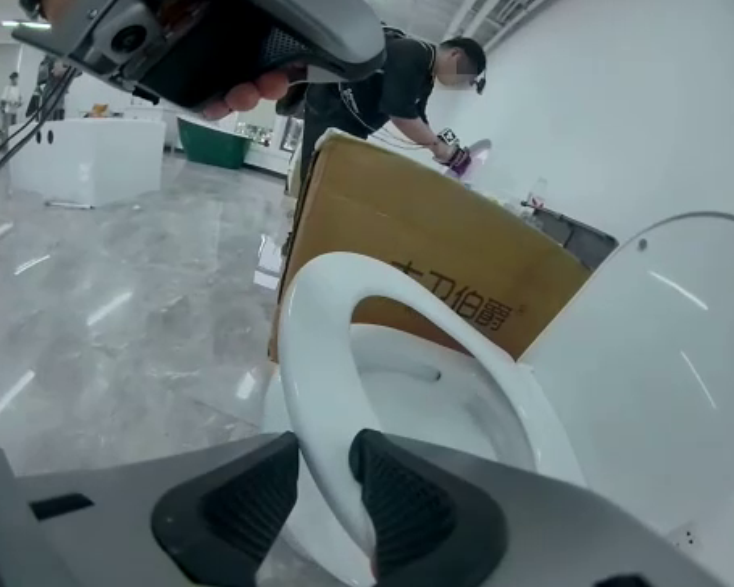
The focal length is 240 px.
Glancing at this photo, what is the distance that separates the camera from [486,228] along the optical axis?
1.652 ft

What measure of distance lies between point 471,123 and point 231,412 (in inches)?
112.05

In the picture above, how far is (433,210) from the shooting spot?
0.494 metres

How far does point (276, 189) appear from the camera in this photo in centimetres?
301.0

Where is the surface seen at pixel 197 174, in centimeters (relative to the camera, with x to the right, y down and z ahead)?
(-201.8, -151.2, 243.7)

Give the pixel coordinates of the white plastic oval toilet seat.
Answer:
[312,326]

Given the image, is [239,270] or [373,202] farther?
[239,270]

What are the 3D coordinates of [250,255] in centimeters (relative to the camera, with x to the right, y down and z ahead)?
(-63.4, -21.9, 124.8)

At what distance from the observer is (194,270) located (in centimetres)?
93.5

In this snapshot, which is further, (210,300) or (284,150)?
(284,150)

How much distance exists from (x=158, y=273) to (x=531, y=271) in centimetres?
129.4

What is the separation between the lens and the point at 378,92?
3.158 ft

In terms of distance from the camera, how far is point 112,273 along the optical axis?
680 mm

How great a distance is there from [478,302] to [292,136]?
411.4cm

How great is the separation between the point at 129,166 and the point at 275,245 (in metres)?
1.418

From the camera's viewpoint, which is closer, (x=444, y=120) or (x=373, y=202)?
(x=373, y=202)

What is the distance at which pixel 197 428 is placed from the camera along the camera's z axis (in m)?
0.436

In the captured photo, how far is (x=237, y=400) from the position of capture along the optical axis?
54.7cm
